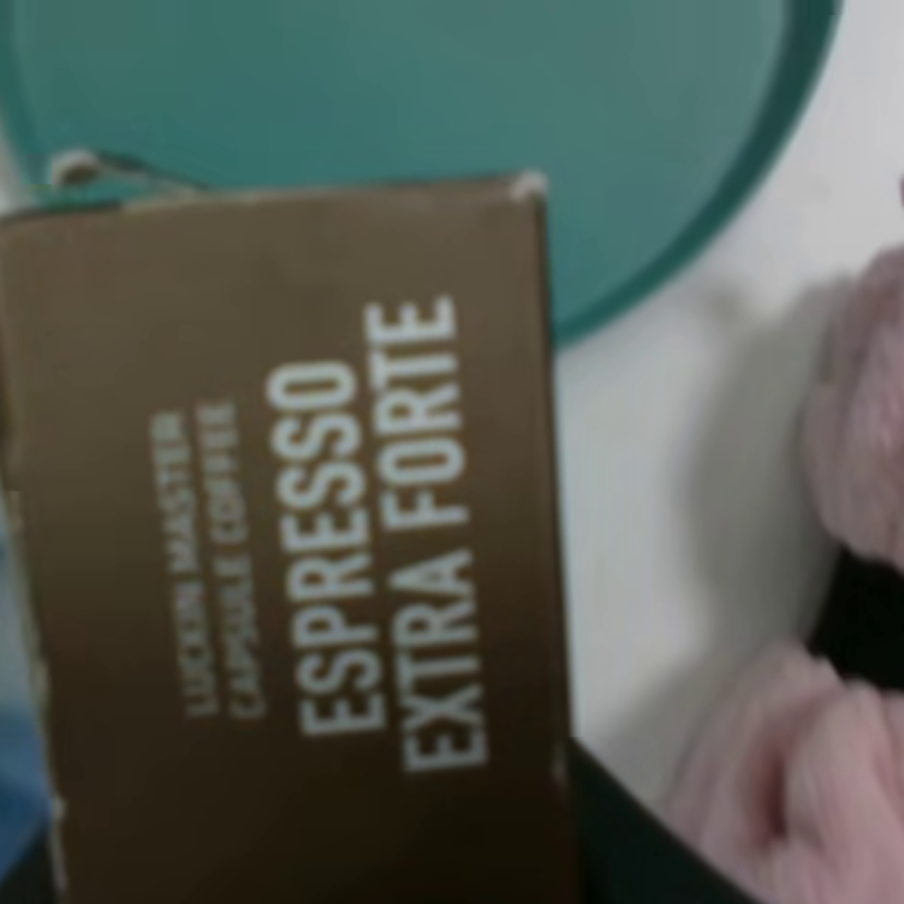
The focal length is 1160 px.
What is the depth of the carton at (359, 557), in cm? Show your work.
Real span: about 3.4 cm
Opposite edges: (24, 574), (557, 548)
Span in the image = sqrt((557 - 24)^2 + (574 - 548)^2) = 534 px
Depth = focal length * real span / span in the image = 1160 * 3.4 / 534 = 7.4 cm
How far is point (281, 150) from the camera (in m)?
0.325
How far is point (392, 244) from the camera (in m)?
0.071
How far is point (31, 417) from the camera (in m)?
0.073
